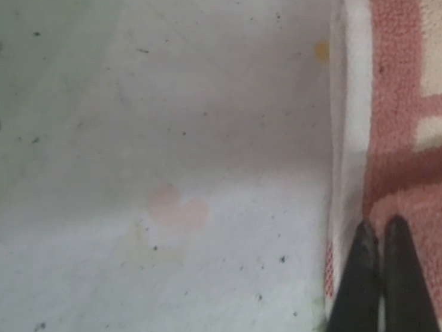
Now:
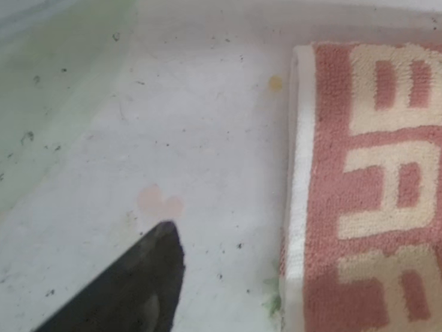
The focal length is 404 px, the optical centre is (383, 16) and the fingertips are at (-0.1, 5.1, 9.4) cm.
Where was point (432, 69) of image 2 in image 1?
out of view
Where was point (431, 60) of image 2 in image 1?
out of view
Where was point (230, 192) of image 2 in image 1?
[269, 192]
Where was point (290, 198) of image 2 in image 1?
[340, 190]
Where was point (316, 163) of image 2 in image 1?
[376, 138]
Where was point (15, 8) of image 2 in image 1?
out of view
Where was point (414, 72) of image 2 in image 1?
out of view
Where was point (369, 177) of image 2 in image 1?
out of view
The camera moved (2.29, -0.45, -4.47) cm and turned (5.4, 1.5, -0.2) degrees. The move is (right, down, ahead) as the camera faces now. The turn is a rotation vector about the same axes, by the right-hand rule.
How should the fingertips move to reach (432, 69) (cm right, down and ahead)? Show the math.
In image 1: out of view, so can't triangulate
Depth ≈ 16.7 cm
Right of the camera = (x - centre x) × depth / focal length = (432 - 383) × 16.7 / 404 = 2.0 cm
Down from the camera = (y - centre y) × depth / focal length = (69 - 16) × 16.7 / 404 = 2.2 cm
From the fingertips = (right, down, depth) - fingertips = (2.0, 2.2, 16.7) - (-0.1, 5.1, 9.4) = (2.1, -2.9, 7.3) cm
Between the fingers? no
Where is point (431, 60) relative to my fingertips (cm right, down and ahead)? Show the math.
In image 1: out of view, so can't triangulate
Depth ≈ 16.9 cm
Right of the camera = (x - centre x) × depth / focal length = (431 - 383) × 16.9 / 404 = 2.0 cm
Down from the camera = (y - centre y) × depth / focal length = (60 - 16) × 16.9 / 404 = 1.8 cm
From the fingertips = (right, down, depth) - fingertips = (2.0, 1.8, 16.9) - (-0.1, 5.1, 9.4) = (2.1, -3.3, 7.5) cm
Between the fingers? no
